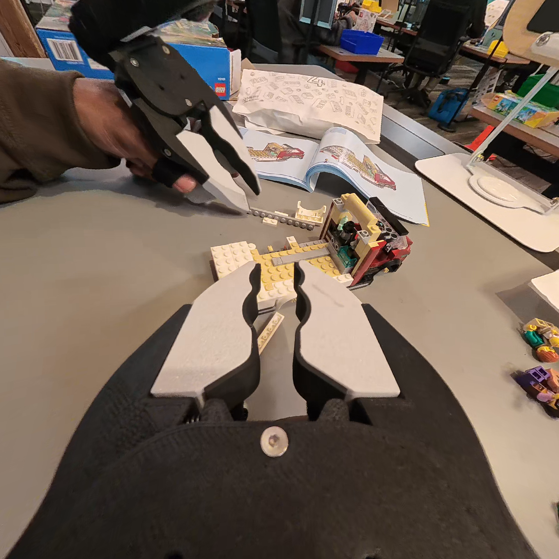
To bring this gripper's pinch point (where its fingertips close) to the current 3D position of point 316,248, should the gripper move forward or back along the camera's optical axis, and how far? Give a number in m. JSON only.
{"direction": "forward", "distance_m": 0.082}

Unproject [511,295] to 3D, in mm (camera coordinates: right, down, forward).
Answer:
(248, 17, 251)

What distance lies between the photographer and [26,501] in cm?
11.9

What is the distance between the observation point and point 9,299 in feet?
0.582

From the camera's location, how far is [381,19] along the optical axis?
3575 mm

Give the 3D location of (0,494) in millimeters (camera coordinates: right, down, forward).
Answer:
(-141, 109, 119)

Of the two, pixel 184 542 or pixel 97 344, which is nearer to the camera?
pixel 184 542

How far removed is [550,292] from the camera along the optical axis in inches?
8.46

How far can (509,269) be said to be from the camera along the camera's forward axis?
27.5 cm

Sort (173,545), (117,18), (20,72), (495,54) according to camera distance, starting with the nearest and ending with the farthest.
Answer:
(173,545), (117,18), (20,72), (495,54)

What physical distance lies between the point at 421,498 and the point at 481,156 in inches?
21.06

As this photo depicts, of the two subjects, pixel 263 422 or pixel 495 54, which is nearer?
pixel 263 422

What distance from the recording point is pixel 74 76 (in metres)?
0.206

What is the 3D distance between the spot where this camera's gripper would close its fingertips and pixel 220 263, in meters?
0.070

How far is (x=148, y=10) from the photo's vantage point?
14.7cm

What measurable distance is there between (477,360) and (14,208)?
45.0 centimetres

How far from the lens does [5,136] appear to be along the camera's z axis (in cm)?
20.0

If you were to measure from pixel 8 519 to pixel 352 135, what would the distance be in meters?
0.469

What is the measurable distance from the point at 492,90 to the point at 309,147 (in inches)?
164.73

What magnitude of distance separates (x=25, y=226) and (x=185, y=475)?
29.2 centimetres

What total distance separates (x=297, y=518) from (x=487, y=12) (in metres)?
5.069

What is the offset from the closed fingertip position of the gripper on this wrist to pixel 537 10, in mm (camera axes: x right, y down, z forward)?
(344, -350, 168)

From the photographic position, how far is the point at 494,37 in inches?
115.24

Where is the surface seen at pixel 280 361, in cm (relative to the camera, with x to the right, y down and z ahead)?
(0.1, 6.2, 17.7)

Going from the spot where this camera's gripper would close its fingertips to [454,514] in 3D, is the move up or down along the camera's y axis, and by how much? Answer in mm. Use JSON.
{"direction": "down", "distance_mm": 49}

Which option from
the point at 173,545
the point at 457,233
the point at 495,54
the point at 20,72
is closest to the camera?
the point at 173,545

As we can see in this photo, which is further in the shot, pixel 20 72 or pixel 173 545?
pixel 20 72
